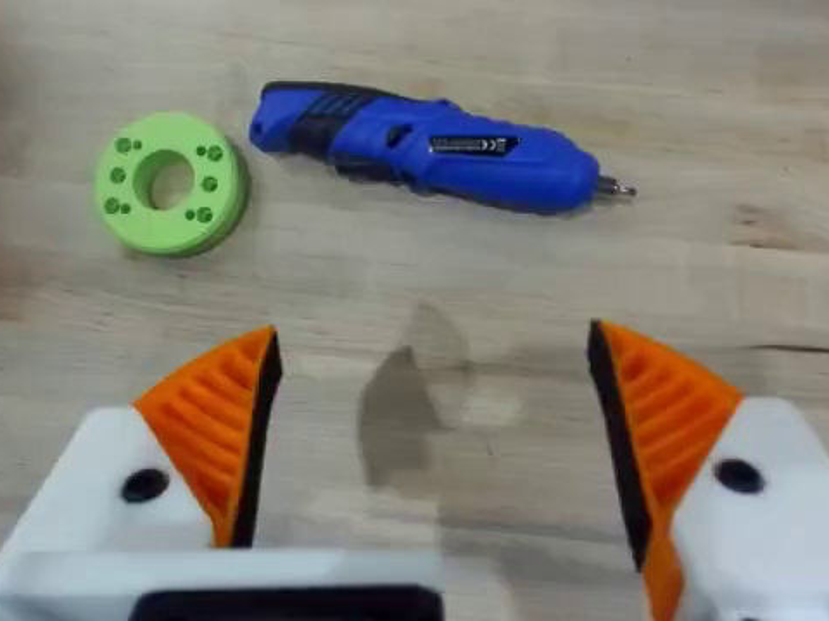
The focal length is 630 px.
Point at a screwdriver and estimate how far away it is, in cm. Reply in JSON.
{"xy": [392, 138], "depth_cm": 35.4}
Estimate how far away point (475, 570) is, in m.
0.360
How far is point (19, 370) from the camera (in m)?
0.388
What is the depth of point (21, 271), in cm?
39.7
